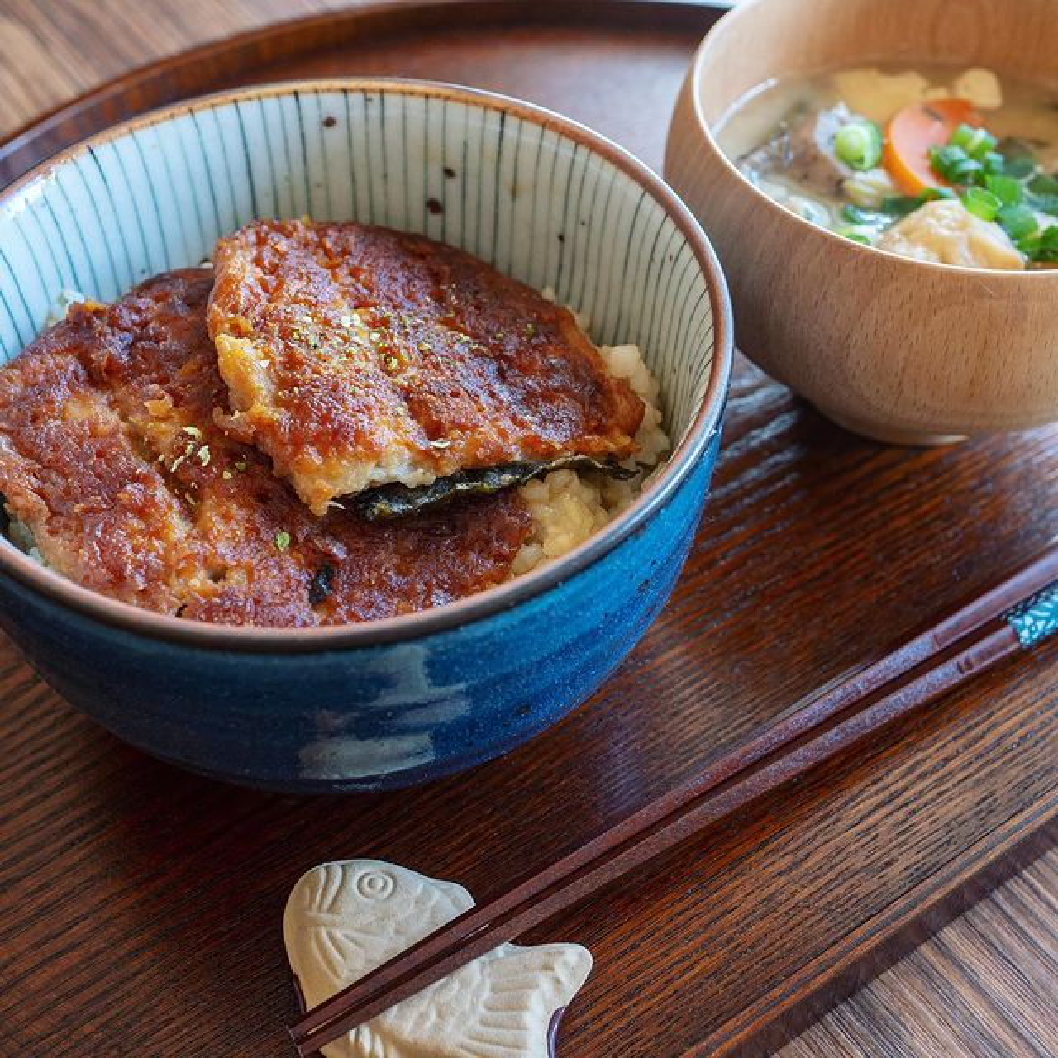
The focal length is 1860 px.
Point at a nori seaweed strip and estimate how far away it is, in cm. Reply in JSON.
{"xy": [471, 483], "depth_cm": 34.8}
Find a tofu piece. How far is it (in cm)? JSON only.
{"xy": [400, 362], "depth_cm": 35.7}
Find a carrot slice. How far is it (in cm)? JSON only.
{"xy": [921, 139], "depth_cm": 44.4}
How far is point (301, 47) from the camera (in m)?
0.482
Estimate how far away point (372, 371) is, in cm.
35.3
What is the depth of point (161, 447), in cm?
34.5
